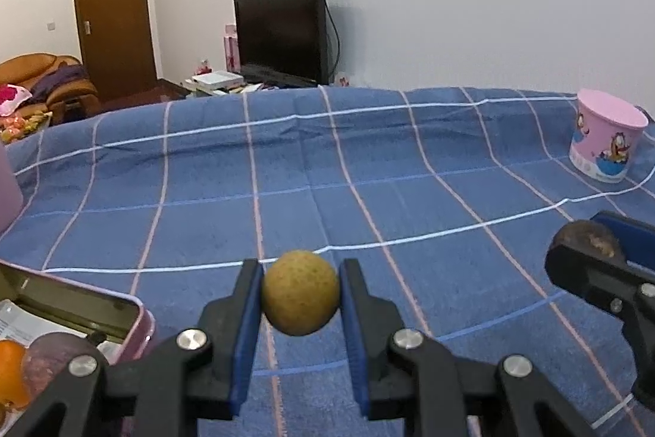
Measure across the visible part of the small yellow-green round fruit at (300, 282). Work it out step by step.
Actual span ~ 2.7 cm
Edge pixels: (300, 250), (300, 335)
Apparent span = 335 - 250 = 85 px
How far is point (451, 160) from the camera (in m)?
0.370
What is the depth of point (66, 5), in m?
3.077
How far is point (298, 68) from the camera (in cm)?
173.5
